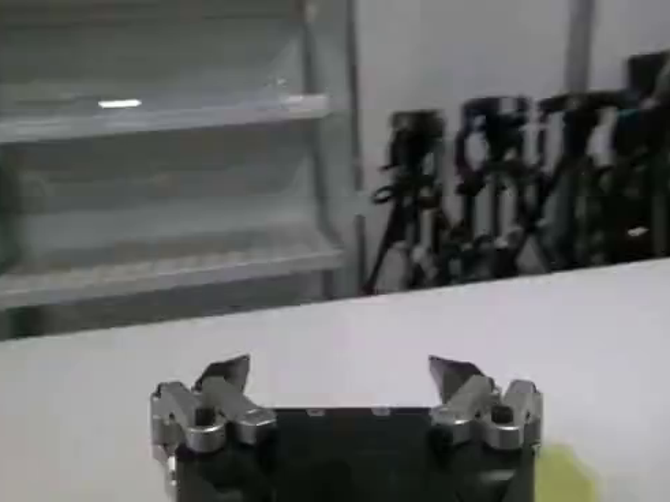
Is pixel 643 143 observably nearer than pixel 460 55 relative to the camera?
Yes

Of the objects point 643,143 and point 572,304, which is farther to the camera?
point 643,143

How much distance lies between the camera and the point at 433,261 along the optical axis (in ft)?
3.950

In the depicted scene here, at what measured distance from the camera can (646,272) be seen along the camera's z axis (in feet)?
2.299

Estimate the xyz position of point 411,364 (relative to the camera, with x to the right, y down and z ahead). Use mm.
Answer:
(79, 120, 476)

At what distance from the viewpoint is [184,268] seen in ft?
3.504

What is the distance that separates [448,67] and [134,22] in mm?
1056

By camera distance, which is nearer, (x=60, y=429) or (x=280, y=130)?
(x=60, y=429)

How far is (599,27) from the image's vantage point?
5.712 feet

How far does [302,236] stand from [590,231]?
836 mm

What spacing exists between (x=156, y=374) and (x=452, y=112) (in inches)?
59.37

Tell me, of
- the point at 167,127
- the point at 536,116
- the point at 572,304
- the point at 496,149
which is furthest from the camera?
the point at 536,116

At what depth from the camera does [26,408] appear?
428 millimetres

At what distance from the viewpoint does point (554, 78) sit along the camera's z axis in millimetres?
1762

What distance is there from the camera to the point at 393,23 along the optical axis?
61.78 inches

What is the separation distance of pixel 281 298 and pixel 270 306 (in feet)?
0.144

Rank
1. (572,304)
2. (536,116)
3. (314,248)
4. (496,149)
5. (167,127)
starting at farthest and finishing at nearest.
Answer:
(536,116) → (496,149) → (314,248) → (167,127) → (572,304)

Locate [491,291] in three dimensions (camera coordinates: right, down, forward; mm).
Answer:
(226, 58, 663)

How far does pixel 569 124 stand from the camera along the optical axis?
137.8cm

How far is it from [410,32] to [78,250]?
1.307m

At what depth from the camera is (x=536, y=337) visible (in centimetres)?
51.8

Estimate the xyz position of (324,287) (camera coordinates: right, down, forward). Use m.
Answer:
(-0.038, 0.116, 1.450)

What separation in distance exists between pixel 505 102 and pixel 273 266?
0.806 meters
